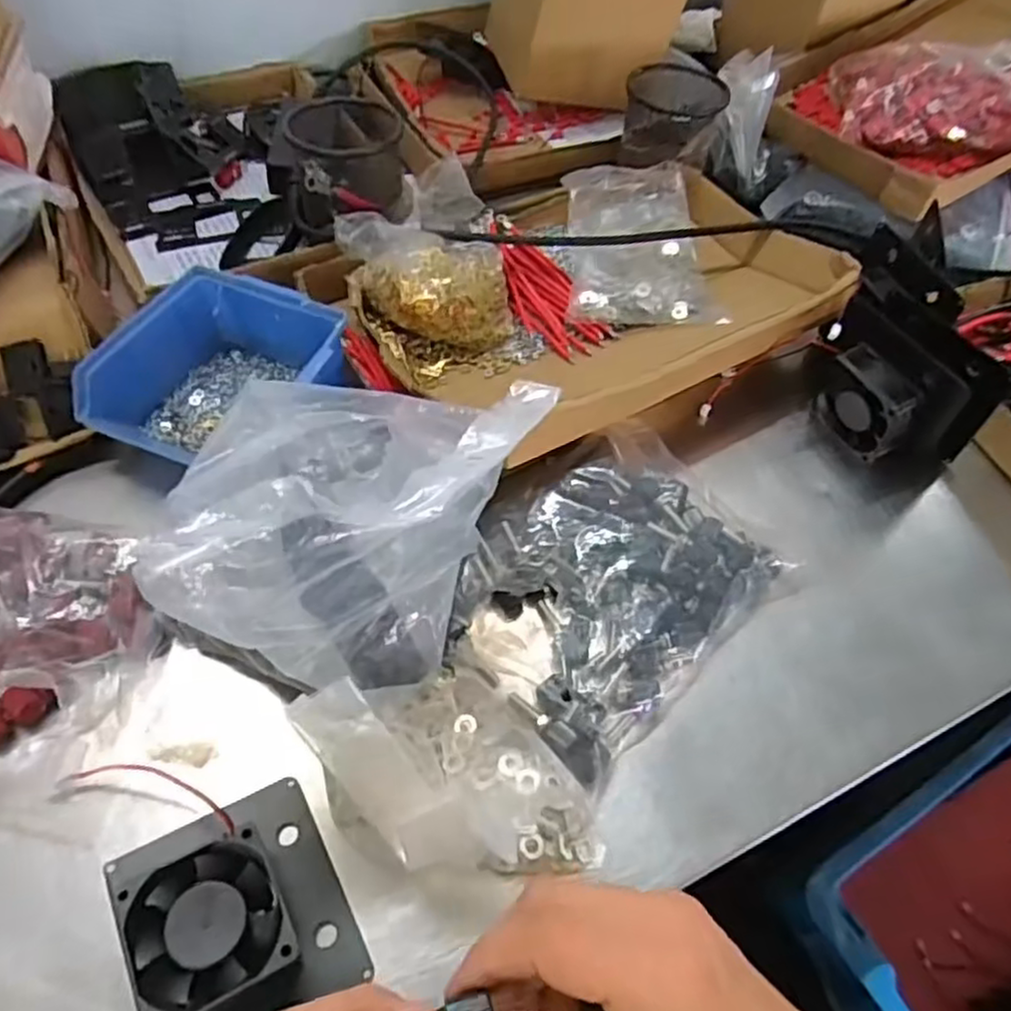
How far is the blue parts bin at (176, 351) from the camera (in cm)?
46.7
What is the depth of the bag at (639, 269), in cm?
57.4
